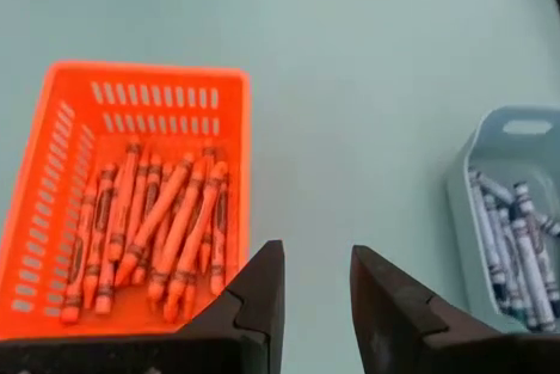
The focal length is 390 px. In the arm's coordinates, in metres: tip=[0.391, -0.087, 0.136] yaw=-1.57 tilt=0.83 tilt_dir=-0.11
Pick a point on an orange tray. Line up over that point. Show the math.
Orange tray: at (173, 105)
Going straight down, the gripper lands at: (274, 330)
Error right in the picture ~ -0.071 m
Error up in the picture ~ 0.130 m
Picture right, in the arm's axes = (cos(yaw), sin(yaw)) = (cos(-1.57), sin(-1.57)) = (0.001, -1.000)
Picture up, in the arm's axes = (-sin(yaw), cos(yaw)) = (1.000, 0.001)
Move = error right * picture right + error up * picture up = -0.071 * (0.001, -1.000) + 0.130 * (1.000, 0.001) = (0.130, 0.071) m
Goal = tip + move = (0.391, -0.087) + (0.130, 0.071) = (0.521, -0.016) m
Length of the move = sqrt(0.130**2 + 0.071**2) = 0.148 m
Lined up before moving (within 0.02 m)? 0.148 >= 0.02, so no
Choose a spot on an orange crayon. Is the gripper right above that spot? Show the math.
Orange crayon: at (106, 176)
Going straight down, the gripper lands at: (274, 330)
Error right in the picture ~ -0.111 m
Error up in the picture ~ 0.090 m
Picture right, in the arm's axes = (cos(yaw), sin(yaw)) = (cos(-1.57), sin(-1.57)) = (0.001, -1.000)
Picture up, in the arm's axes = (-sin(yaw), cos(yaw)) = (1.000, 0.001)
Move = error right * picture right + error up * picture up = -0.111 * (0.001, -1.000) + 0.090 * (1.000, 0.001) = (0.090, 0.111) m
Goal = tip + move = (0.391, -0.087) + (0.090, 0.111) = (0.481, 0.024) m
Length of the move = sqrt(0.090**2 + 0.111**2) = 0.143 m
Lined up (within 0.02 m)? 0.143 >= 0.02, so no
